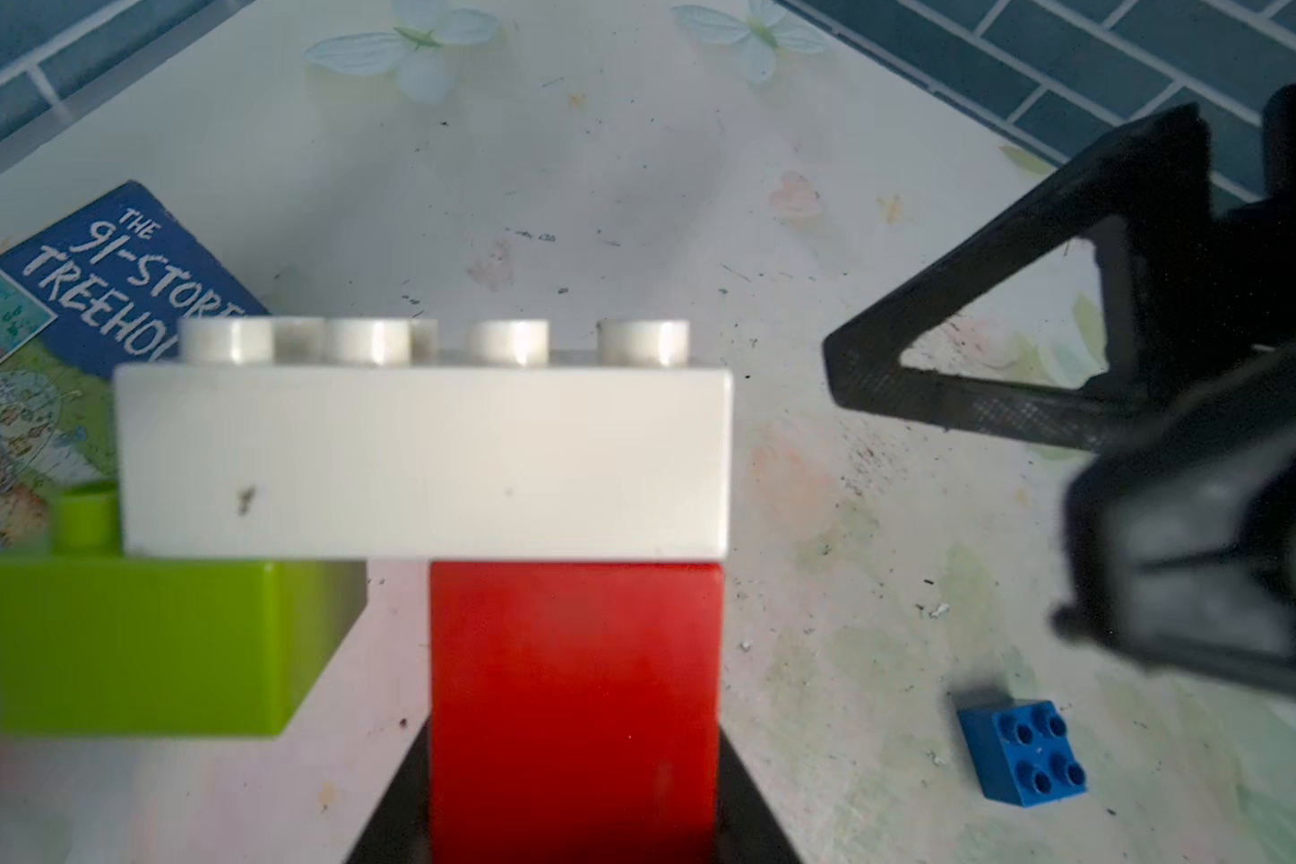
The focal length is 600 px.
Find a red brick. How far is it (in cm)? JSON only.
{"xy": [570, 672], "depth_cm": 6.8}
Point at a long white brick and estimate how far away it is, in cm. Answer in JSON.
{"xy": [427, 459], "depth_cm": 6.5}
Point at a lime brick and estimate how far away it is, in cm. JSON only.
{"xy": [147, 644], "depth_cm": 6.4}
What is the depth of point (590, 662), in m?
0.068
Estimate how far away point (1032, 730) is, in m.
0.250
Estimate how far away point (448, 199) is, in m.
0.327
